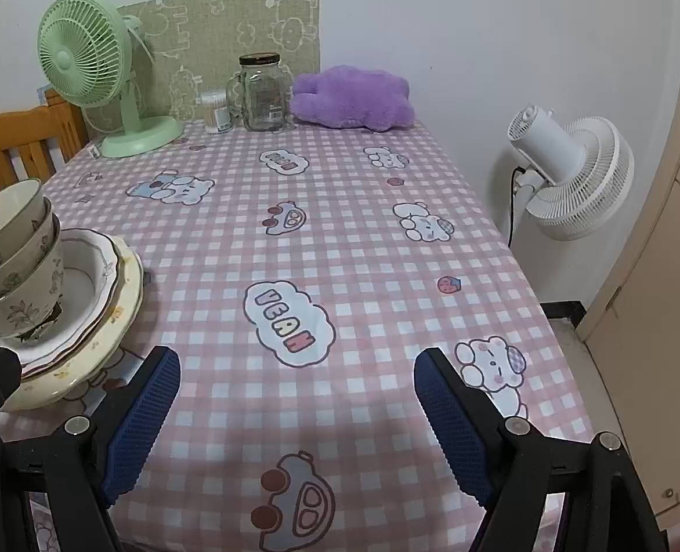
1. Do you think pixel (86, 457) or pixel (418, 189) is closer to the camera?
pixel (86, 457)
2. I'm checking: pixel (301, 41) further than 10 in from the camera?
yes
3. Tell me how far into the scene pixel (86, 126) sits, measured from the camera. (in inches)
25.0
